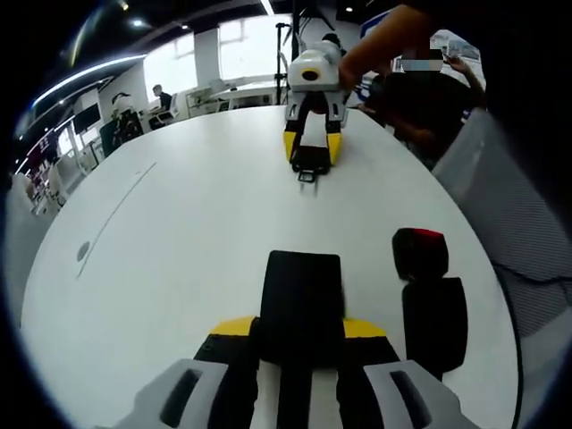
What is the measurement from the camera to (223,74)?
9.354 feet

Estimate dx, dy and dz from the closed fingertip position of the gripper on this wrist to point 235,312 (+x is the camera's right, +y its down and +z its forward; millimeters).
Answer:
(-47, 5, 10)

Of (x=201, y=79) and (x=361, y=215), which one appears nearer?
(x=361, y=215)

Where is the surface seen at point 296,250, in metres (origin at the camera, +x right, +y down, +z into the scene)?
(0.002, 0.021, 0.164)

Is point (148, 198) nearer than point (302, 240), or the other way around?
point (302, 240)

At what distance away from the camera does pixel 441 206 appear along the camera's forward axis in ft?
0.696

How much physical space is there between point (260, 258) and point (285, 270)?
0.053 meters

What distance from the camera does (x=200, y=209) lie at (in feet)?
0.658

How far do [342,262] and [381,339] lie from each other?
0.087m

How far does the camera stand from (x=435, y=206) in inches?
8.28

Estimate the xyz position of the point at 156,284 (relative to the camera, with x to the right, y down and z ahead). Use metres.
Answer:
(-0.126, 0.053, 0.135)

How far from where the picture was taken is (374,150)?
12.43 inches

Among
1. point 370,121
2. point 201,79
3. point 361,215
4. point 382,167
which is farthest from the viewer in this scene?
point 201,79

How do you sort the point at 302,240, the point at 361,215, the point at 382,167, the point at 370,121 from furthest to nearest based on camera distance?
the point at 370,121
the point at 382,167
the point at 361,215
the point at 302,240

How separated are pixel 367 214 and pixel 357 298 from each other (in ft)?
0.323

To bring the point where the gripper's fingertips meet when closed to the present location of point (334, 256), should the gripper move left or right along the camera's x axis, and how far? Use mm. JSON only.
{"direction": "right", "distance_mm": 22}

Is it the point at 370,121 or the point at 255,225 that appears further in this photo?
the point at 370,121

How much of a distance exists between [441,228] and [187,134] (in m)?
0.599

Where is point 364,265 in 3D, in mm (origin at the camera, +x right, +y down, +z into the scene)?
(61, 34, 153)

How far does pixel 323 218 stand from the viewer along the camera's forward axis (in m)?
0.191

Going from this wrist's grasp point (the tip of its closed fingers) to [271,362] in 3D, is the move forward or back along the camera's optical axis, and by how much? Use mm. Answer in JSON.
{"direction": "back", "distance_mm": 32}

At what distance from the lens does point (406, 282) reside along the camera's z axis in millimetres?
140

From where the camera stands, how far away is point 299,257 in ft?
0.378

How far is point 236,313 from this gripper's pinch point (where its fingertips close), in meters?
0.047

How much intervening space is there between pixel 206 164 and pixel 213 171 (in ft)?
0.114

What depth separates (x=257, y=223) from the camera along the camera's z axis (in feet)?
0.608

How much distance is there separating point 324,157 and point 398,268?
17.0cm
